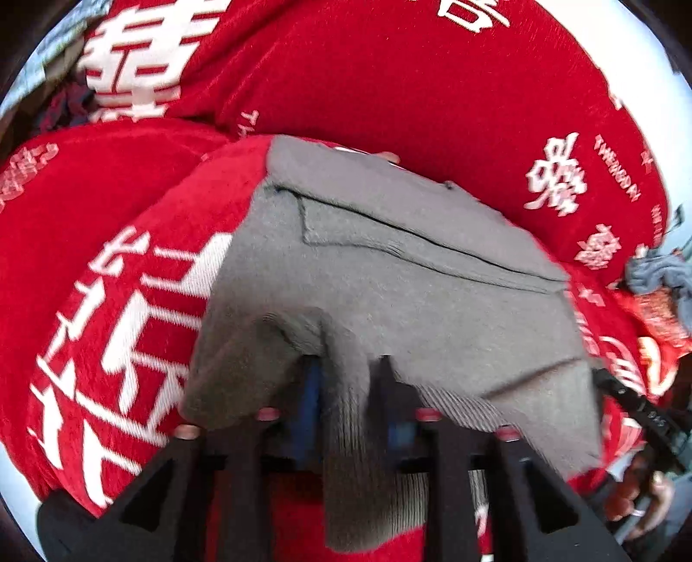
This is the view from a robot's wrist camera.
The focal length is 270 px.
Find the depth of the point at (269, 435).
It's 2.8 inches away.

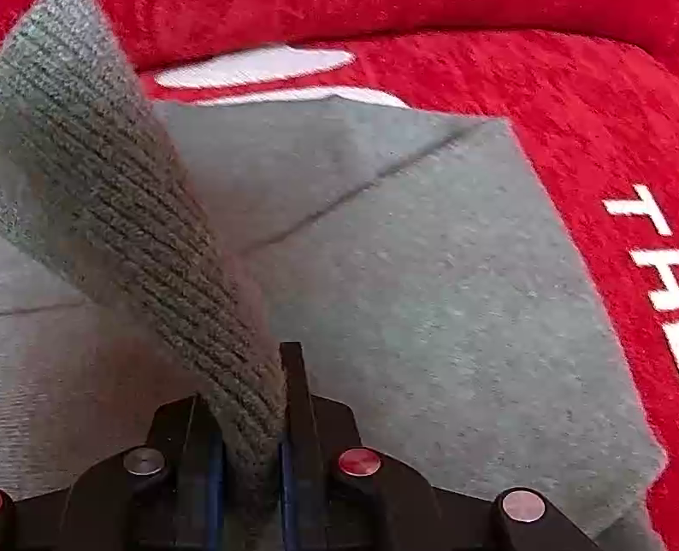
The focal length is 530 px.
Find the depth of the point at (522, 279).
It's 7.2 inches away.

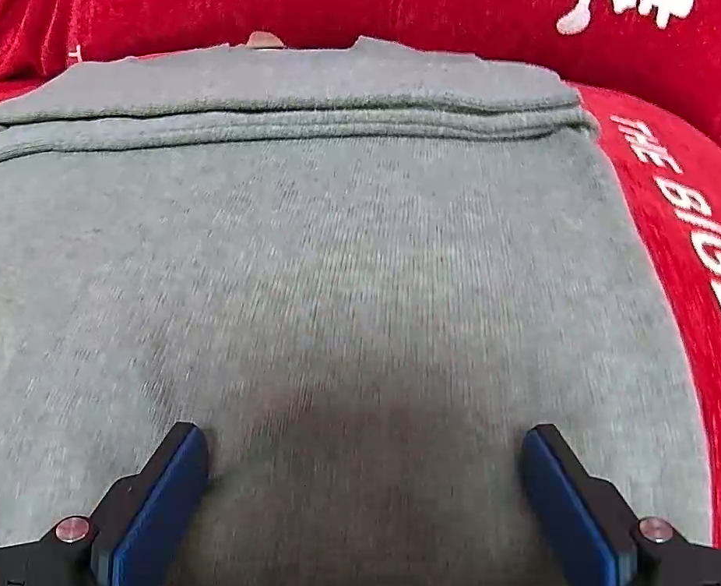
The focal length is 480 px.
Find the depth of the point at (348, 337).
It's 5.4 inches away.

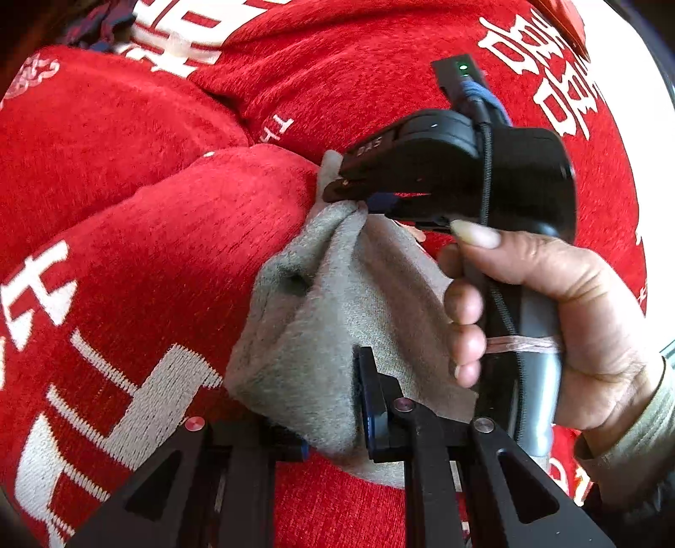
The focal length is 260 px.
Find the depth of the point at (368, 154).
It's 4.4 inches away.

